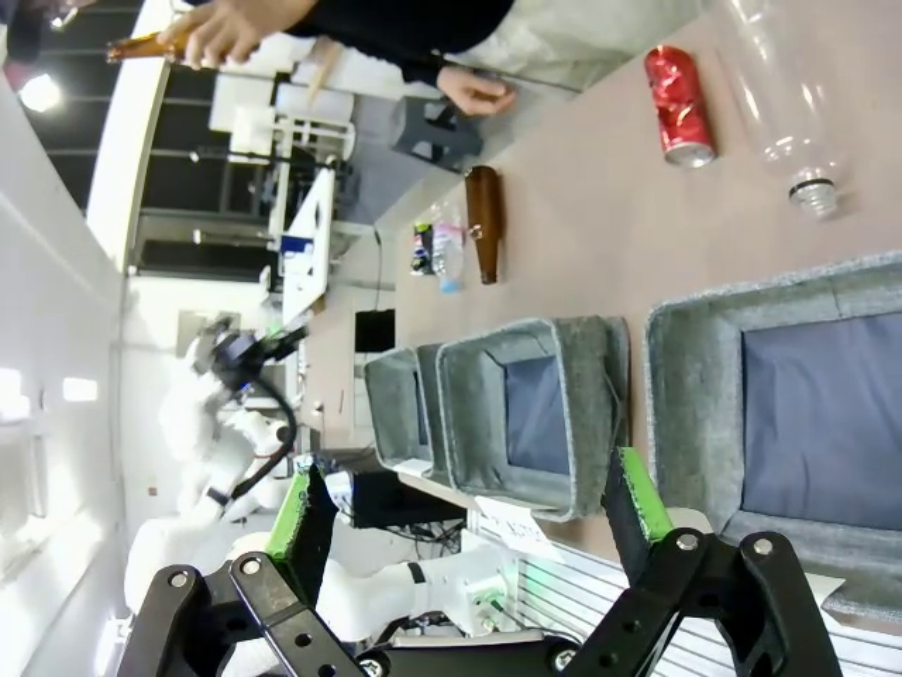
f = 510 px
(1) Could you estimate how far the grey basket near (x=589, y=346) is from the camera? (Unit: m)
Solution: around 0.523 meters
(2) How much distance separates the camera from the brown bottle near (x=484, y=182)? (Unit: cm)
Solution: around 78.4 centimeters
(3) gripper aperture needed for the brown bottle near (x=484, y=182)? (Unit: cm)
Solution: around 5.3 centimeters
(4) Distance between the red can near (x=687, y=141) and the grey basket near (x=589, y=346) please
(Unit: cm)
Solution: around 23.1 centimeters
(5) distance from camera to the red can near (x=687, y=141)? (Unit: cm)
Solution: around 42.1 centimeters
